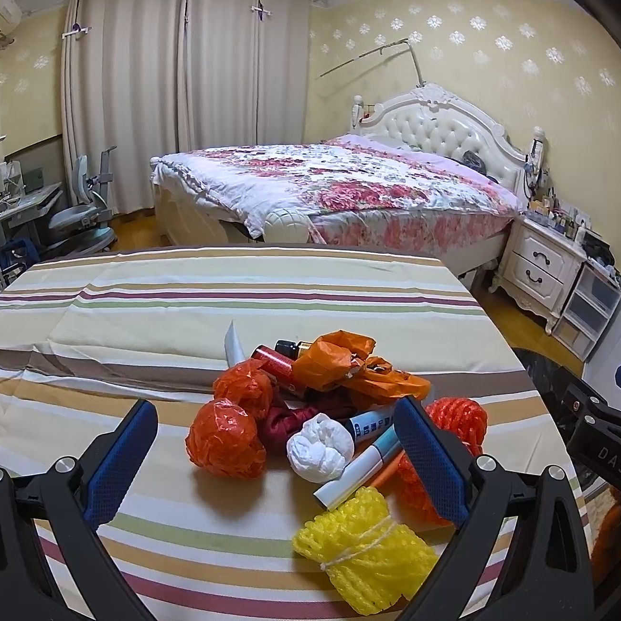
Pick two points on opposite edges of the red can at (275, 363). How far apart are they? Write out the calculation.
Actual size ≈ 5.3 cm
Opposite edges: (258, 346), (305, 392)
Size in pixels = √((305 − 258)² + (392 − 346)²) = 66 px
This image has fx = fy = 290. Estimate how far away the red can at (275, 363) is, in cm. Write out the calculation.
Distance from the camera = focal length × actual size / size in pixels = 290 × 5.3 / 66 = 23.3 cm
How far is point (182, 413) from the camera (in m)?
0.21
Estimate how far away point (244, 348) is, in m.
0.27
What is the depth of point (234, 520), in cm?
14.8
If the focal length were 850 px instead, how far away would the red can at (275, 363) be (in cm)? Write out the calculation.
Distance from the camera = focal length × actual size / size in pixels = 850 × 5.3 / 66 = 68.3 cm
